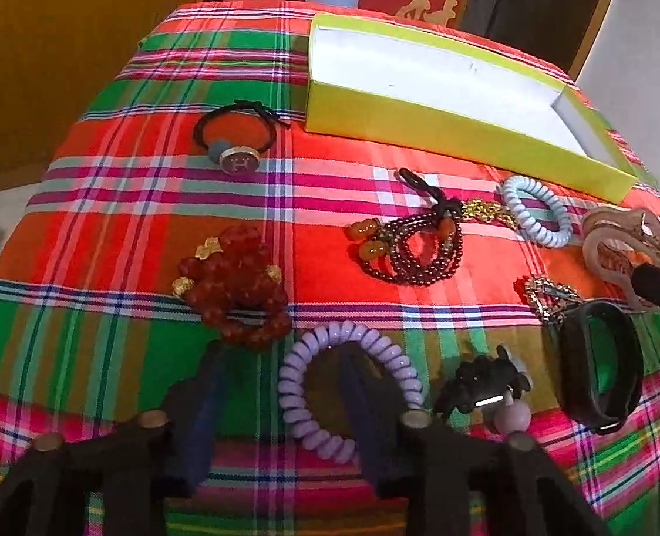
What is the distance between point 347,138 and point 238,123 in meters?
0.066

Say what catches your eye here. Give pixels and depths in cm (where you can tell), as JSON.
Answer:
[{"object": "black hair tie", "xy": [231, 134]}, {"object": "dark bead bracelet", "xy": [408, 246]}, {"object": "empty yellow-green box", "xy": [414, 110], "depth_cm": 18.9}, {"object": "red bead bracelet", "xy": [238, 287]}, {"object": "purple spiral hair tie", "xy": [328, 340]}, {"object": "black bangle", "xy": [595, 363]}]

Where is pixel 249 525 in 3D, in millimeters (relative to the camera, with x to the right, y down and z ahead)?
(-23, 85, 94)

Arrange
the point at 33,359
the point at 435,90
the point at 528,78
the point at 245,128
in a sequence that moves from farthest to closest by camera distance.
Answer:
the point at 528,78 > the point at 435,90 > the point at 245,128 > the point at 33,359

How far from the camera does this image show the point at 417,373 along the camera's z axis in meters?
0.135

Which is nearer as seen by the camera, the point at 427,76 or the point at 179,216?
the point at 179,216

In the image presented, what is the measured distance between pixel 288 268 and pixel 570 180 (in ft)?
0.751

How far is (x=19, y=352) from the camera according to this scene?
10.4cm

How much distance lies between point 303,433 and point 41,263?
0.448ft

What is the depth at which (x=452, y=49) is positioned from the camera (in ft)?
0.941

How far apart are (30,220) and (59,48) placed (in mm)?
666

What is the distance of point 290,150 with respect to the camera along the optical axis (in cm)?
19.2

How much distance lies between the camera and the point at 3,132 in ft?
1.840

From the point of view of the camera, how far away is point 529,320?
158 millimetres

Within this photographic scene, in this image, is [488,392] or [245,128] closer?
[488,392]

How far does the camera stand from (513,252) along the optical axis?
181mm

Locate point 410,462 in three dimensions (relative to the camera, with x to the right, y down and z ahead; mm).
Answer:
(18, 41, 67)

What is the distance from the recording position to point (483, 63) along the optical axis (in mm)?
294
